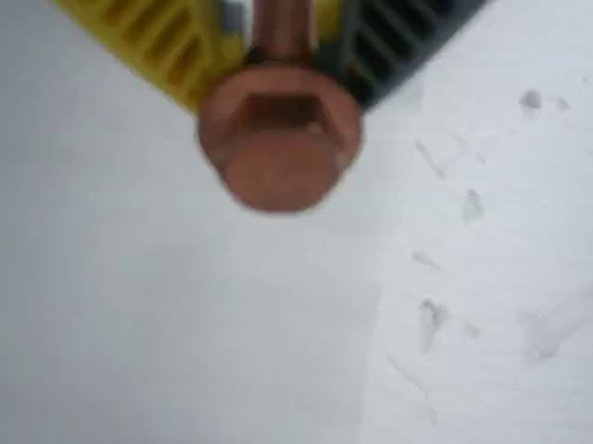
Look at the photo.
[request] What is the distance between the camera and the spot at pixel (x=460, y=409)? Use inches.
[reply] 10.1 in
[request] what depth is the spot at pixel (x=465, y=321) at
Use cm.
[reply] 23.4 cm
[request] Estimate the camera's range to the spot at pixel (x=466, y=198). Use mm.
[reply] 209 mm
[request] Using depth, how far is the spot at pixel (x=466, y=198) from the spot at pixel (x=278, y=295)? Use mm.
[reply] 109 mm
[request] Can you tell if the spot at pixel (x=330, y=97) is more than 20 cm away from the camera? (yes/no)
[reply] no
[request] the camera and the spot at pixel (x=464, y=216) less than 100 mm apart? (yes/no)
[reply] no
